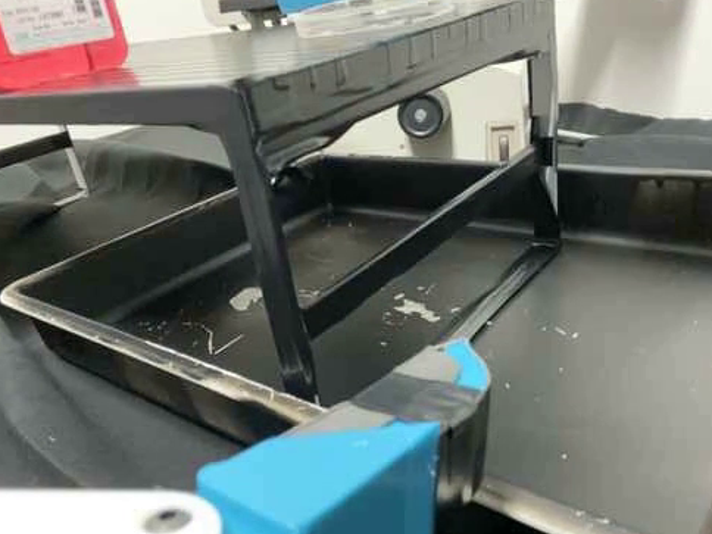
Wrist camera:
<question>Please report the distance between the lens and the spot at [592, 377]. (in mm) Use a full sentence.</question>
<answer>The spot at [592, 377] lies at roughly 295 mm from the camera.</answer>
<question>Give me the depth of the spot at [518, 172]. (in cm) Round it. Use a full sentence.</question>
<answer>The distance between the lens and the spot at [518, 172] is 38 cm.</answer>
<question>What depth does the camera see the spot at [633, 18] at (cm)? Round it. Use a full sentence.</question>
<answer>Along the camera's viewing axis, the spot at [633, 18] is 66 cm out.</answer>
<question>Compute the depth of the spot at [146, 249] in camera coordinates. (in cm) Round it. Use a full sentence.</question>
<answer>From the lens, the spot at [146, 249] is about 45 cm away.</answer>
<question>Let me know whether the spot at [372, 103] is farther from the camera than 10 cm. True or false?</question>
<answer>True.</answer>
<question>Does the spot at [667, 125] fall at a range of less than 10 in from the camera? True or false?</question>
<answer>False.</answer>
